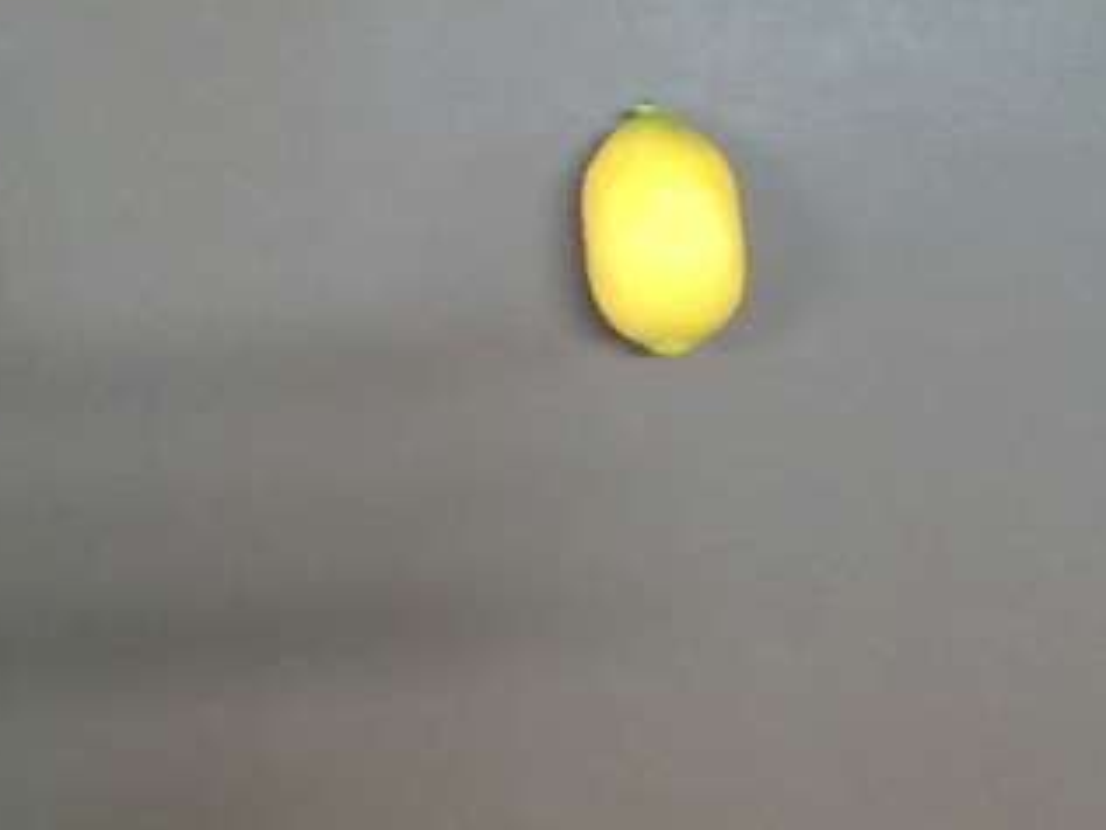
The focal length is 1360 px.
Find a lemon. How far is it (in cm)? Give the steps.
Location: (666, 250)
Opposite edges: (651, 106), (674, 353)
Size in pixels = sqrt((674 - 651)**2 + (353 - 106)**2) = 248 px
Physical size ~ 9.1 cm
Depth = focal length * physical size / size in pixels = 1360 * 9.1 / 248 = 49.9 cm
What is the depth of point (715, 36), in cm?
51.8
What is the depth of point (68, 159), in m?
0.523
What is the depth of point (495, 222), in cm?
53.5
